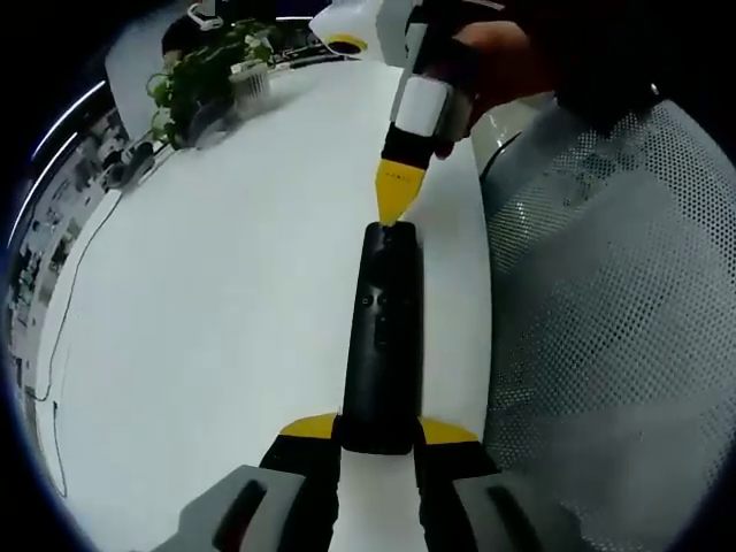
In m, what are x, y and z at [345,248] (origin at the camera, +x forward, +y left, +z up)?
(0.176, 0.025, 0.034)

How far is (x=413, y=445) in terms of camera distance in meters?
0.10

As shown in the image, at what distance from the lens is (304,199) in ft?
0.67

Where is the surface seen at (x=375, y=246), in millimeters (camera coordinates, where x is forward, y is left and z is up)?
(144, 3, 29)

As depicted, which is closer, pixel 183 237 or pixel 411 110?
pixel 411 110

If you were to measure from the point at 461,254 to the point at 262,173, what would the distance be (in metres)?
0.24

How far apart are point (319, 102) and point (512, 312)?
0.50 meters

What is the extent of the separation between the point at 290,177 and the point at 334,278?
0.14 metres

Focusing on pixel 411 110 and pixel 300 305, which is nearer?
pixel 411 110

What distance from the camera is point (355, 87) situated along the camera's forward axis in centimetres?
42.0

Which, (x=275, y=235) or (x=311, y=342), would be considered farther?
(x=275, y=235)

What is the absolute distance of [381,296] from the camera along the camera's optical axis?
5.03 inches

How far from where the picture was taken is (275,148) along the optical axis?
0.26 meters

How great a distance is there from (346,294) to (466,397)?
9.8cm

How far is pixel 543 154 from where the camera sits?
134mm

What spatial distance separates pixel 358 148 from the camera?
9.80 inches

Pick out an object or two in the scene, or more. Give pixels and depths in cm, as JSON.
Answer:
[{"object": "white table", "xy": [207, 311], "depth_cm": 15.2}]

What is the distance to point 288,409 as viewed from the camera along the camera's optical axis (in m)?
0.12
